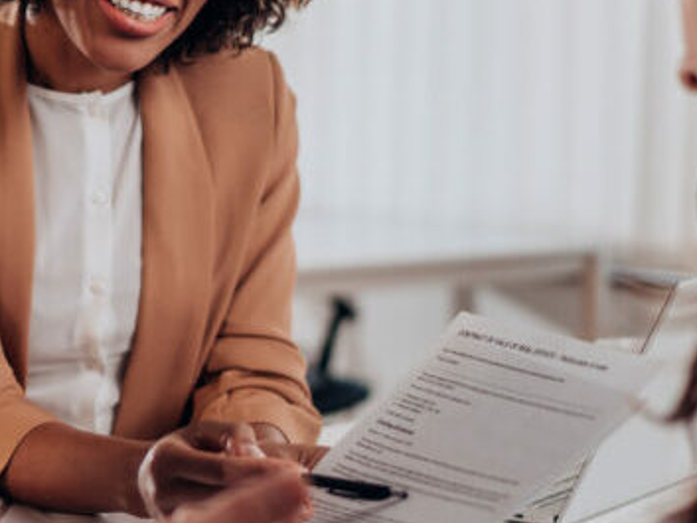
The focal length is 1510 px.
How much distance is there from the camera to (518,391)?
3.94ft

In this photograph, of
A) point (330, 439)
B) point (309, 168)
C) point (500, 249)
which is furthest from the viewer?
point (309, 168)

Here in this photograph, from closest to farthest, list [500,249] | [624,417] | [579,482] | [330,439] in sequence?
[624,417] → [579,482] → [330,439] → [500,249]

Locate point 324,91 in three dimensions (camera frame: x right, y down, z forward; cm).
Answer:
(-7, -51, 460)

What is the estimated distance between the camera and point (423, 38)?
4.33 m

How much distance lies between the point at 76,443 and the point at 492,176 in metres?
2.90

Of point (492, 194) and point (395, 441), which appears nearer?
point (395, 441)

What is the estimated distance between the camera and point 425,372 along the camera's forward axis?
4.11 feet

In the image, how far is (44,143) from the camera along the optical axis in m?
1.74

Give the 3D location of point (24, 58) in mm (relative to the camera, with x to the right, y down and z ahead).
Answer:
(-383, -241, 1762)

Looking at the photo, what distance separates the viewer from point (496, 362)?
1.23 metres

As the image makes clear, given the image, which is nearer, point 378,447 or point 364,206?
point 378,447

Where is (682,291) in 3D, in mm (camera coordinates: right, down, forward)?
(324, 28, 1553)

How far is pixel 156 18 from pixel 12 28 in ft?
0.67

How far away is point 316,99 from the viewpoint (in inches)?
182

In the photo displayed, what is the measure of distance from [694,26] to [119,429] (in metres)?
1.00

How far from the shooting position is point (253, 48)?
1.95 metres

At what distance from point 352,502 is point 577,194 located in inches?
116

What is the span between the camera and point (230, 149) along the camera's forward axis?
182 centimetres

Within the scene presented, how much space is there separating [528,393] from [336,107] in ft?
11.3

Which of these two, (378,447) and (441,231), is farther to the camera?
(441,231)

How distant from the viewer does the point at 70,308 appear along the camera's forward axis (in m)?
1.71

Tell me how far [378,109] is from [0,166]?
2.89 metres
